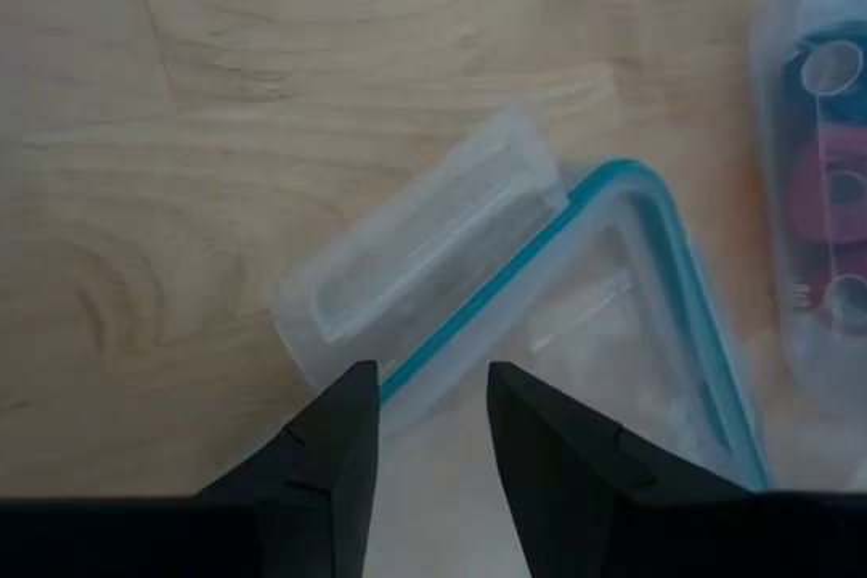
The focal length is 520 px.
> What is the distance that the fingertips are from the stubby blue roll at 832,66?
Around 23.1 centimetres, I'd say.
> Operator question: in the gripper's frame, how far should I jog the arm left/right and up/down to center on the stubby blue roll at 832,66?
The gripper should go 17.3 centimetres to the right and 7.1 centimetres up.
